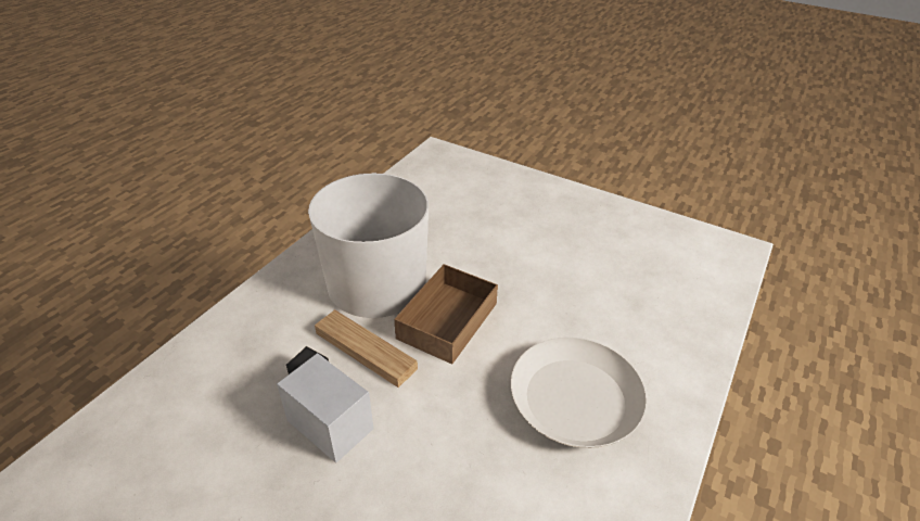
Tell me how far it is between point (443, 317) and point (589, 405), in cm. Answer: 20 cm.
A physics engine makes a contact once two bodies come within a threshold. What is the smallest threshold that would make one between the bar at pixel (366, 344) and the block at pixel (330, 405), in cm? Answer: 5 cm.
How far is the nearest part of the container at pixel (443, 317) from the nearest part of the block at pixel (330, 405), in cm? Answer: 10 cm.
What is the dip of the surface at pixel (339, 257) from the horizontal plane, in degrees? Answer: 87°.
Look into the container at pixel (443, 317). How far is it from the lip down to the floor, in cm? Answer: 3 cm.
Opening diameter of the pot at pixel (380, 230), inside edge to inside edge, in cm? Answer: 13 cm.
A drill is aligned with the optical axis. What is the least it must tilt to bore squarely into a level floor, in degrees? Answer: 49°.
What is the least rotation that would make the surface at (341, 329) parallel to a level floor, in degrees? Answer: 0°.
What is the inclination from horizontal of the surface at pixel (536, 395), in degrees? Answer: 0°.
